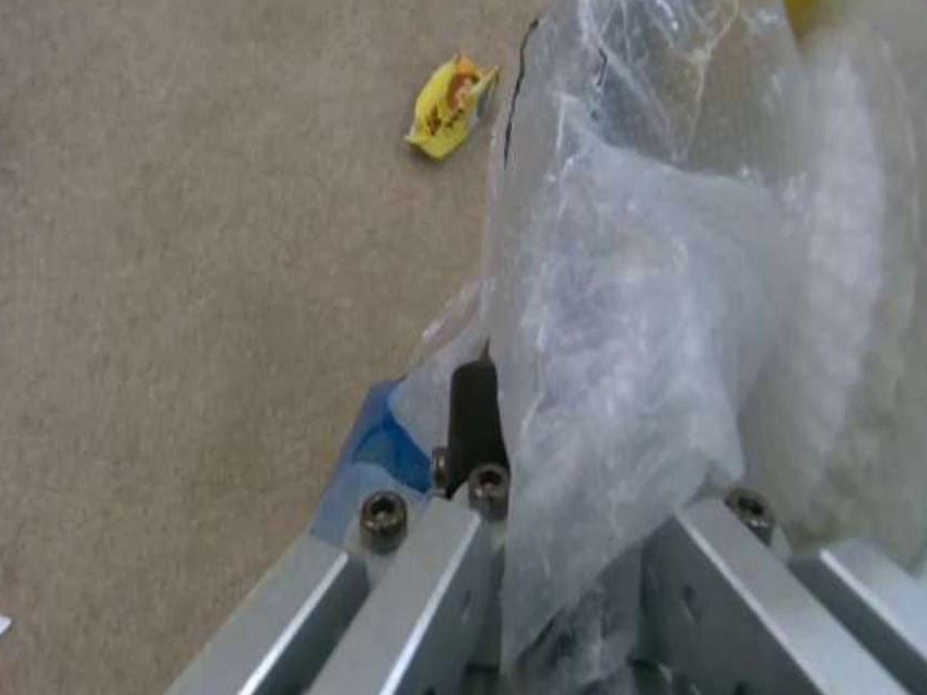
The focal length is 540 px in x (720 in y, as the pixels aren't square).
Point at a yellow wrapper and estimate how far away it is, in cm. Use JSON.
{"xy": [450, 105], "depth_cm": 47.0}
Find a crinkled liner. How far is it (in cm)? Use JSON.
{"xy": [632, 322], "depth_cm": 9.6}
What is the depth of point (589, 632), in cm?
9.4
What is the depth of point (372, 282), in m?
0.416
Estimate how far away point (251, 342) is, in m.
0.383
